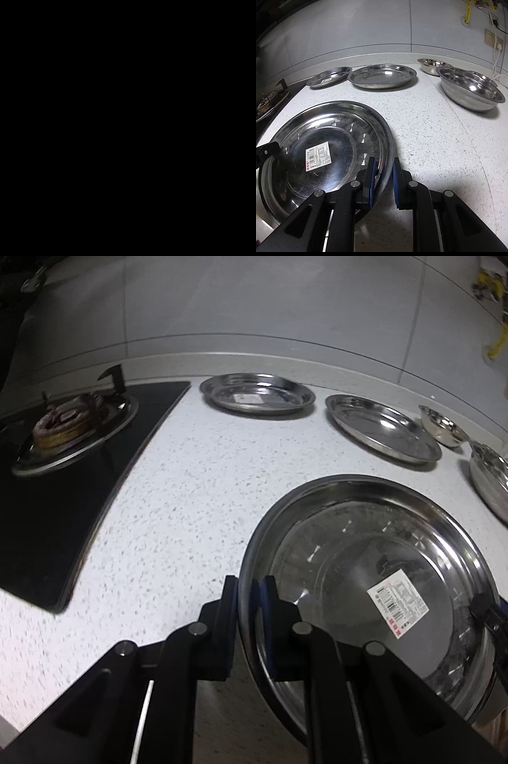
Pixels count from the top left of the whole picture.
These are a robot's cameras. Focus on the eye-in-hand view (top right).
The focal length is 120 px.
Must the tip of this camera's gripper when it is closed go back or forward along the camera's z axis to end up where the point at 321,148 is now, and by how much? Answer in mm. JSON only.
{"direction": "forward", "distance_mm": 27}

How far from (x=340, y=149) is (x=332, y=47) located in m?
0.483

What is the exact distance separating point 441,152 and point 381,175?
8.3cm

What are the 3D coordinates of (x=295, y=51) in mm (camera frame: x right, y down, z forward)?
(-428, -377, 388)

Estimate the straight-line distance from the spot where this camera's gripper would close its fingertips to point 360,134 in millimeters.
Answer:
55

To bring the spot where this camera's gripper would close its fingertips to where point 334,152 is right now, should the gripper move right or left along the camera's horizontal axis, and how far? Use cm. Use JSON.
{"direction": "left", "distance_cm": 6.4}

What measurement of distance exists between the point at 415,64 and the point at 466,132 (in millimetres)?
395

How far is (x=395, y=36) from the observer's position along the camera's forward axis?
38.4cm

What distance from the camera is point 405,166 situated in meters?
0.128

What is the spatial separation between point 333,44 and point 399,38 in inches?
11.11

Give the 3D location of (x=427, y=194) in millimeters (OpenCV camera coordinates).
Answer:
(29, 43, 63)

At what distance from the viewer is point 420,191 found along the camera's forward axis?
67 mm

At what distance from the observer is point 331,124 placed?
189 mm

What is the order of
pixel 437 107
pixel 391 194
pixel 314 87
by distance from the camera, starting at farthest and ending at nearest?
pixel 314 87, pixel 437 107, pixel 391 194

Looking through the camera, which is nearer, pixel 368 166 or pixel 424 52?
pixel 368 166

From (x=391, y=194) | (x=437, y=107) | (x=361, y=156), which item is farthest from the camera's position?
(x=437, y=107)

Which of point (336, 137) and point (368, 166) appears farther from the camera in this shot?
point (336, 137)

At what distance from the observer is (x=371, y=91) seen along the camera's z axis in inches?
10.56

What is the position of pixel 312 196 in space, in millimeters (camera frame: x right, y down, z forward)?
(-45, 46, 58)

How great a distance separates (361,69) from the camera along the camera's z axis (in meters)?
0.356

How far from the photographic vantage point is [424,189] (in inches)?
2.68

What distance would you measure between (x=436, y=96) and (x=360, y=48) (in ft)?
1.236

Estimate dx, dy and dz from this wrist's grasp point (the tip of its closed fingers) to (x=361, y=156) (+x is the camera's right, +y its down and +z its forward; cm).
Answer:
(-2.5, -0.4, 1.1)

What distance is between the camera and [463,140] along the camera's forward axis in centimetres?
14.7

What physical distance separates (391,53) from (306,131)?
426mm

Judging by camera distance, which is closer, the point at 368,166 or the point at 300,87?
the point at 368,166

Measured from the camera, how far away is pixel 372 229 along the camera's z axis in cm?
7.9
